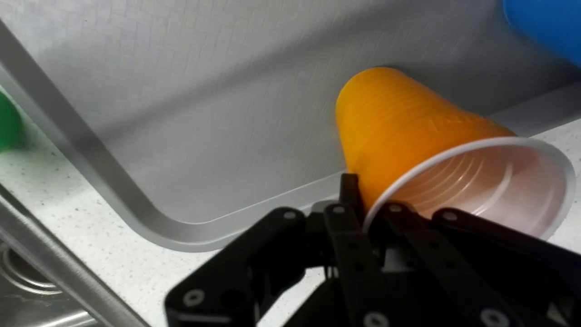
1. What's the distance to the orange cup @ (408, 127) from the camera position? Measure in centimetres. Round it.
Approx. 14 cm.
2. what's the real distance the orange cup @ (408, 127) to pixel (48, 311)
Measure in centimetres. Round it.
Approx. 63 cm.
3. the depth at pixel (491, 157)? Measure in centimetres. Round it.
Approx. 17 cm.
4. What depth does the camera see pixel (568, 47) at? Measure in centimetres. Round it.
Approx. 16 cm.
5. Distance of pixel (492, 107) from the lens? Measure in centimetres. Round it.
Approx. 24 cm.
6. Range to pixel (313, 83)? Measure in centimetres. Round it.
Approx. 23 cm.
